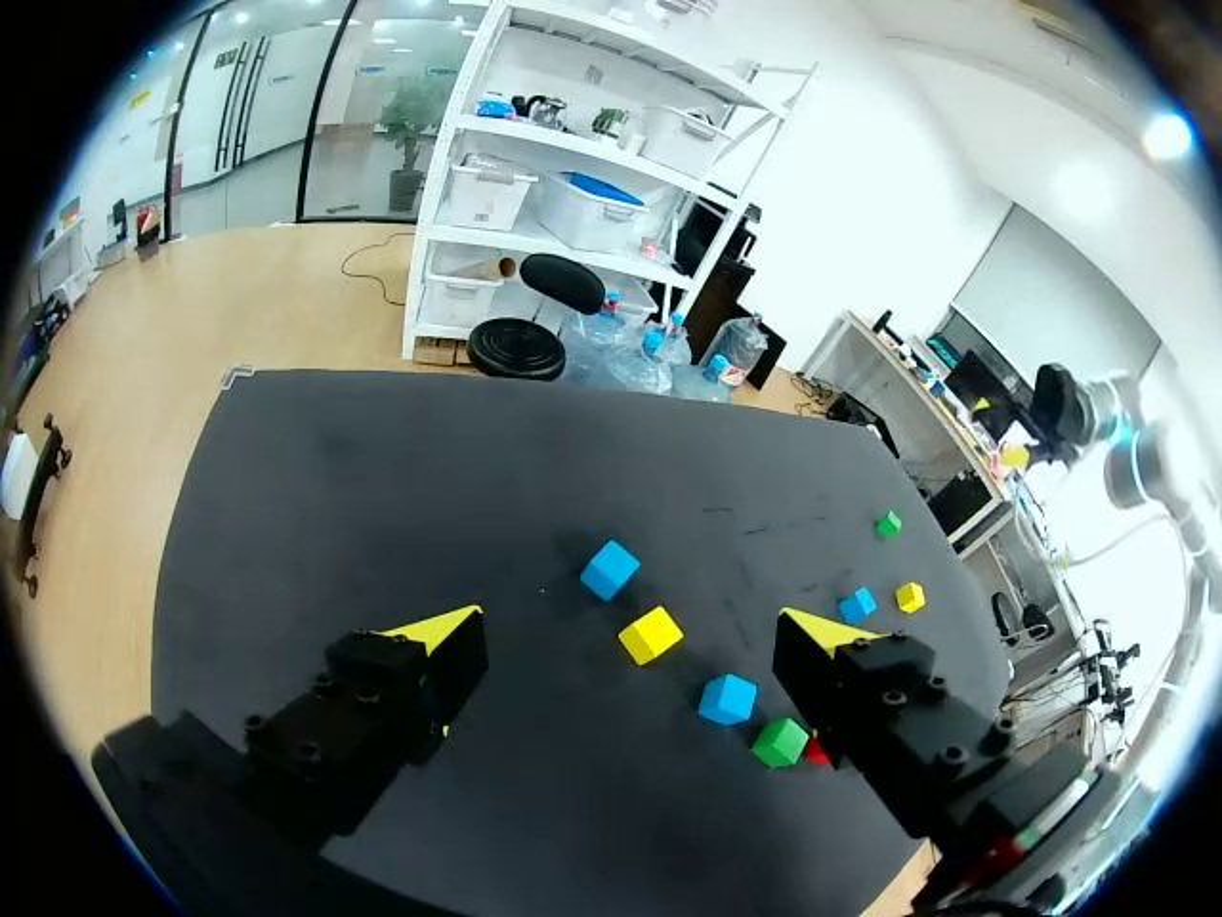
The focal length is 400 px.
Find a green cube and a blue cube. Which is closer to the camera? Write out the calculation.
Green cube: pixel (778, 746), depth: about 23.5 cm
Blue cube: pixel (613, 564), depth: about 29.3 cm
Comparison: 23.5 < 29.3
Answer: green cube
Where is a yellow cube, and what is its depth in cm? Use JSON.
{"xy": [652, 635], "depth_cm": 26.7}
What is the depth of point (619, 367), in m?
1.27
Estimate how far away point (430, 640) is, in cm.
7.7
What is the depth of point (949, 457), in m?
2.30
